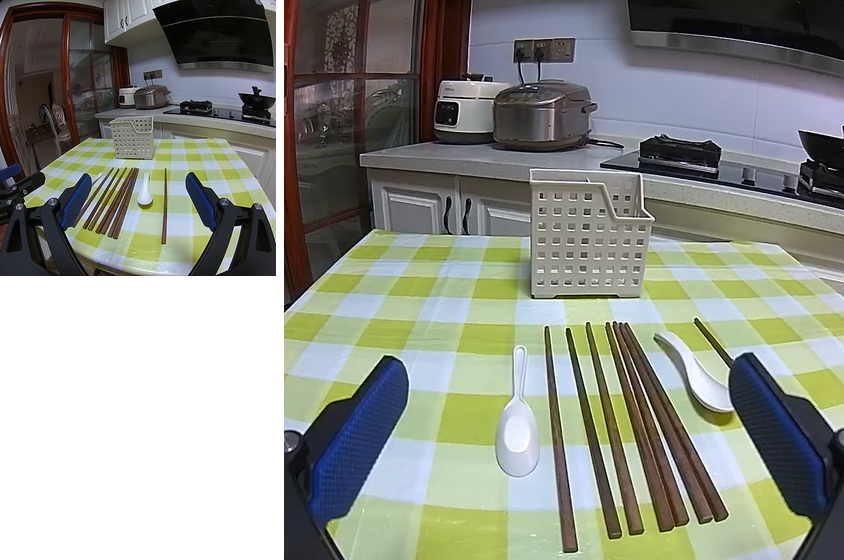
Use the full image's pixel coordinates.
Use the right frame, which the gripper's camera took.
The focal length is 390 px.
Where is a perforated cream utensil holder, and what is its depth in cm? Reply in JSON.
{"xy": [586, 243], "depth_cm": 45.7}
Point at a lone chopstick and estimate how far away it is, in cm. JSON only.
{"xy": [712, 341], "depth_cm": 39.9}
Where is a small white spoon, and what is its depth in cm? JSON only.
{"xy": [518, 425], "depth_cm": 27.0}
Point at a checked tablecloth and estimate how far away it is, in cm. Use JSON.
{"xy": [418, 315], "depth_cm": 42.1}
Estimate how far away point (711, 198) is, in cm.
73.1
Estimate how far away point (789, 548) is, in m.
0.165
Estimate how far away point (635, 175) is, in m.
0.505
